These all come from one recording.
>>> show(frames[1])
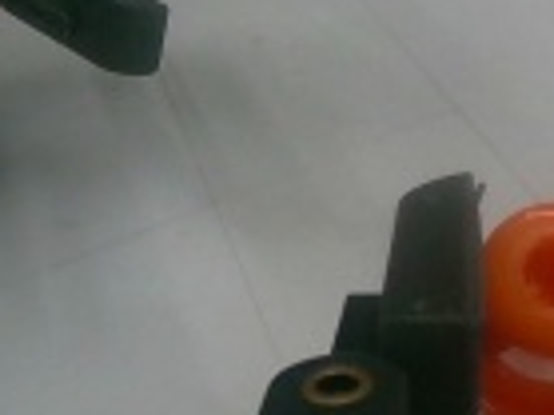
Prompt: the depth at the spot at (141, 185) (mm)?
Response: 328

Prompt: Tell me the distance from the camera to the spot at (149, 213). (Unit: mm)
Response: 314

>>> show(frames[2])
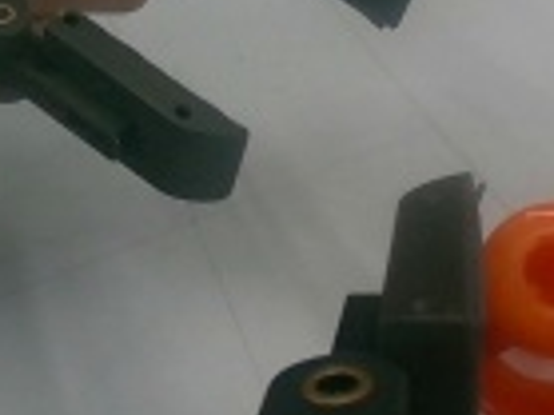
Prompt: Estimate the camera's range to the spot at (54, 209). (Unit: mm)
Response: 337

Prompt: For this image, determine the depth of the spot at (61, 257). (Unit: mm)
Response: 315

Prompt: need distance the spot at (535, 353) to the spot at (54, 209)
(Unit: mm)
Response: 270

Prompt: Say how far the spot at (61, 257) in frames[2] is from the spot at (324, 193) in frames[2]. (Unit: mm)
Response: 90

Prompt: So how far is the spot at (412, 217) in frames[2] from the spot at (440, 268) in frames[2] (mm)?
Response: 13

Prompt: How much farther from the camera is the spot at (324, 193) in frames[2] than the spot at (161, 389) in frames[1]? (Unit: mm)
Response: 51

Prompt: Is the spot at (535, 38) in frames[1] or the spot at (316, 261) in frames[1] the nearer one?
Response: spot at (316, 261) in frames[1]

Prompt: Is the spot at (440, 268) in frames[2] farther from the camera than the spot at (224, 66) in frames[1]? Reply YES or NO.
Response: NO

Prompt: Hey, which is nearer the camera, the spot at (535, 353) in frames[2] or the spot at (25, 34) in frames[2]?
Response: spot at (535, 353) in frames[2]

